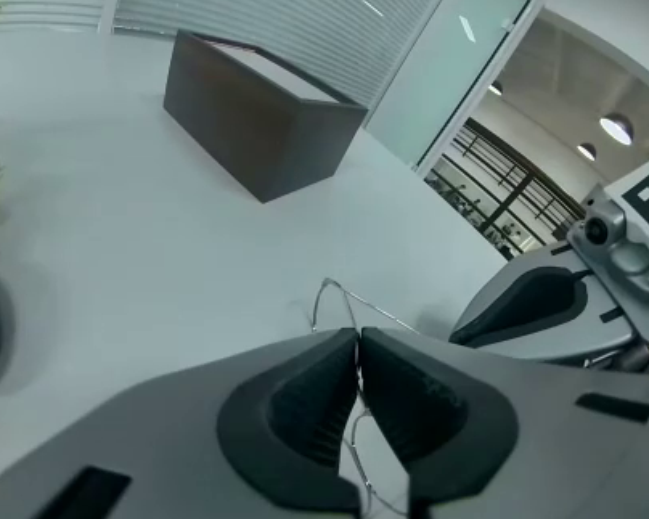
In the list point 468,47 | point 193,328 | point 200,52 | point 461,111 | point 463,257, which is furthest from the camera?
point 461,111

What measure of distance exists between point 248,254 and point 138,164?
0.422 feet

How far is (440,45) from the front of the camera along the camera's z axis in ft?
3.024

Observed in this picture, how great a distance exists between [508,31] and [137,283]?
2414 mm

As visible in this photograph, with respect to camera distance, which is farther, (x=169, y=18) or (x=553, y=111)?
(x=553, y=111)

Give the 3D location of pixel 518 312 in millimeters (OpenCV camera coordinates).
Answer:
(131, 42, 139)

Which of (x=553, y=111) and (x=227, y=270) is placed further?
(x=553, y=111)

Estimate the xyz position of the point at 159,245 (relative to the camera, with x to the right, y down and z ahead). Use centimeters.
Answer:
(-10.9, -0.6, 14.8)

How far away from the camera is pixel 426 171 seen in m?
1.975

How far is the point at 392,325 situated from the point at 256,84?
22.2cm

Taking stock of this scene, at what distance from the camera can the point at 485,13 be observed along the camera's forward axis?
83.1 cm

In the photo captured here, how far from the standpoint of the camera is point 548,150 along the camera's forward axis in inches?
131.93

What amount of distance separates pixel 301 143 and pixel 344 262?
0.356 feet

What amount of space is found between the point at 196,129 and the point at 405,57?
1.146m

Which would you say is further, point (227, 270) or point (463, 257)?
point (463, 257)

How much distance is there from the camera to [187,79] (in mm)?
198

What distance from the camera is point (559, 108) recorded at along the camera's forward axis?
2.625m

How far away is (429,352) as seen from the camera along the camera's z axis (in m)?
0.083

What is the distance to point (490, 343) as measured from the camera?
12.2 cm

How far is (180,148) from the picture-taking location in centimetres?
21.0

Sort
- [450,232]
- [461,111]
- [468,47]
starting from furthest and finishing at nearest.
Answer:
[461,111] > [468,47] > [450,232]

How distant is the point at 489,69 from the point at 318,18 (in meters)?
1.624

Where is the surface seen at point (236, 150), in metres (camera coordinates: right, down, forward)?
(-0.081, -0.096, 0.201)
